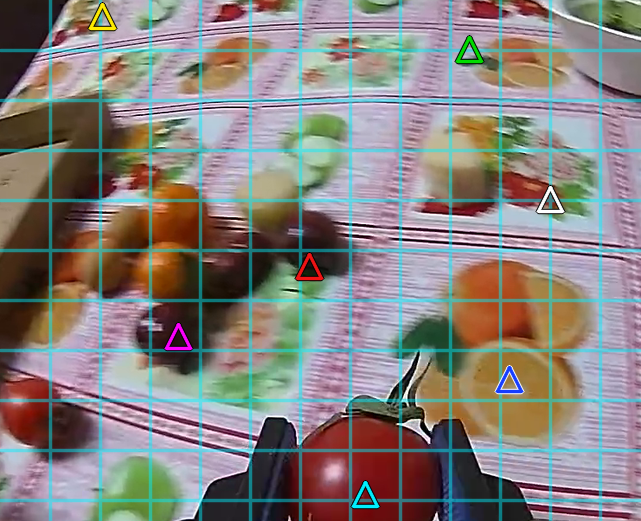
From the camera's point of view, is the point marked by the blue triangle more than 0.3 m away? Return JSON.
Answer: {"answer": false}
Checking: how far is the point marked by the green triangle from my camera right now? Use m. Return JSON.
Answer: {"answer_m": 0.382}
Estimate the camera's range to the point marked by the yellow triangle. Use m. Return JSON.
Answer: {"answer_m": 0.554}
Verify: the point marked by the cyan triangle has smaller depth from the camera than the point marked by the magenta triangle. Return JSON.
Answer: {"answer": true}
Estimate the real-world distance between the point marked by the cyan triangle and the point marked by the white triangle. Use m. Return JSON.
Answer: {"answer_m": 0.212}
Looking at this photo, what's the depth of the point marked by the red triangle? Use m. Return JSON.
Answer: {"answer_m": 0.253}
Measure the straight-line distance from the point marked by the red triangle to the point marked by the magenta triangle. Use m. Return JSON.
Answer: {"answer_m": 0.069}
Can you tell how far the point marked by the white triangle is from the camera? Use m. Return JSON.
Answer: {"answer_m": 0.258}
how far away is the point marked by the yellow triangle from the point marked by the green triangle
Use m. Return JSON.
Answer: {"answer_m": 0.433}
